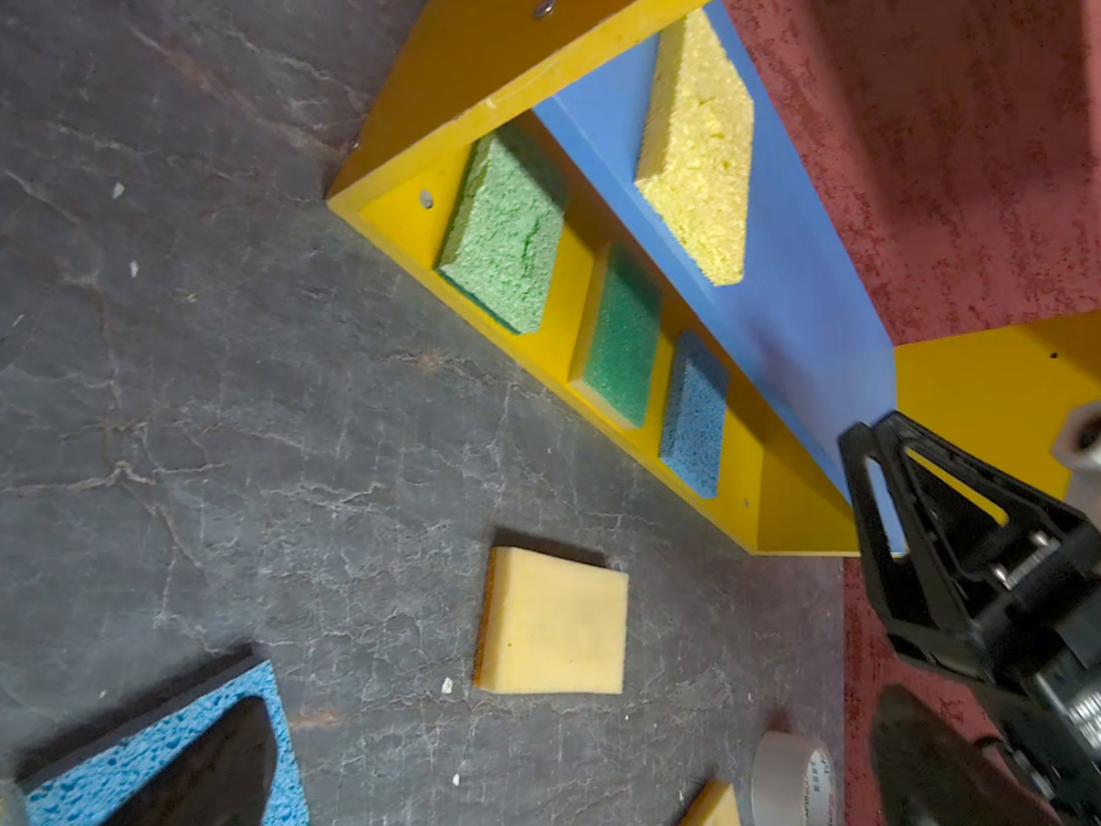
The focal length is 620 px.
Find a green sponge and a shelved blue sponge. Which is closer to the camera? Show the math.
Green sponge: pixel (498, 256), depth ≈ 35.7 cm
Shelved blue sponge: pixel (692, 439), depth ≈ 51.7 cm
Compare the depths: 35.7 < 51.7
Answer: green sponge
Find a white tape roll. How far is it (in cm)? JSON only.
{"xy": [795, 800], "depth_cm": 53.6}
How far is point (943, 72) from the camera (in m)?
0.534
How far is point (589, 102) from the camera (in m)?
0.249
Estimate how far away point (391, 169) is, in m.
0.280
